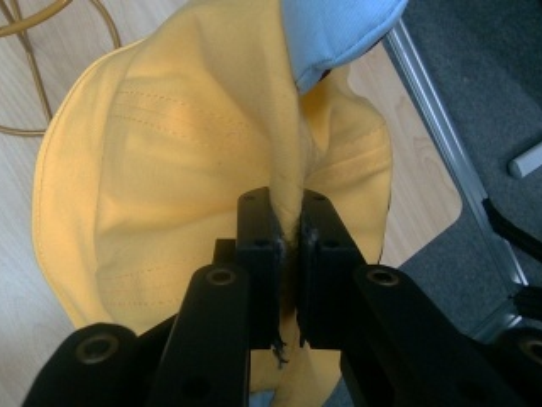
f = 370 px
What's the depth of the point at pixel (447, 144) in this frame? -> About 1.28 m.
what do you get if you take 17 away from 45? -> 45 minus 17 is 28.
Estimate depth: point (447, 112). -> Approximately 1.29 m.
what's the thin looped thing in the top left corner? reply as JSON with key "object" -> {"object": "yellowish cable"}
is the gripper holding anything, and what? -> yes, a fold of yellow fabric
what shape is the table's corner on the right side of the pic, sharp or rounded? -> The table's corner is rounded.
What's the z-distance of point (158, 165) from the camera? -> Looks like 0.15 m.
